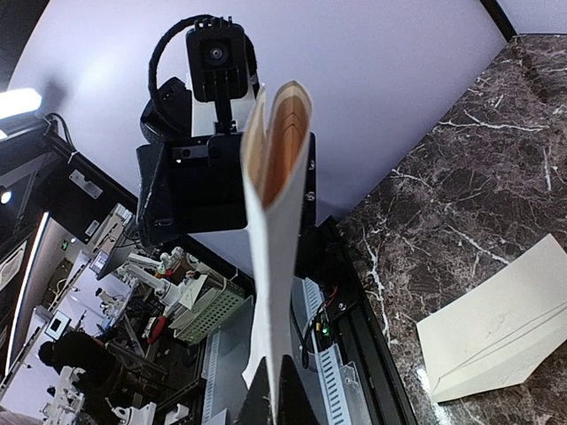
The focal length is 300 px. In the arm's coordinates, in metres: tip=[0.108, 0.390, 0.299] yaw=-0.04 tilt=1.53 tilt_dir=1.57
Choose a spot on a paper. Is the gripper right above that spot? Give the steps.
Paper: pixel (485, 343)
Going straight down, the gripper lands: below the image
Offset right in the image ≈ 0.041 m
Offset up in the image ≈ 0.106 m
Image right, in the arm's axes = (cos(yaw), sin(yaw)) = (cos(-0.04), sin(-0.04)) = (0.999, -0.040)
Image up, in the arm's axes = (-sin(yaw), cos(yaw)) = (0.040, 0.999)
Move = offset right × image right + offset up × image up = 0.041 × (0.999, -0.040) + 0.106 × (0.040, 0.999) = (0.045, 0.104) m
Goal = tip + move = (0.108, 0.390) + (0.045, 0.104) = (0.153, 0.494) m
Distance to move = √(0.045² + 0.104²) = 0.113 m
Lined up (within 0.02 m)? 0.113 ≥ 0.02, so no
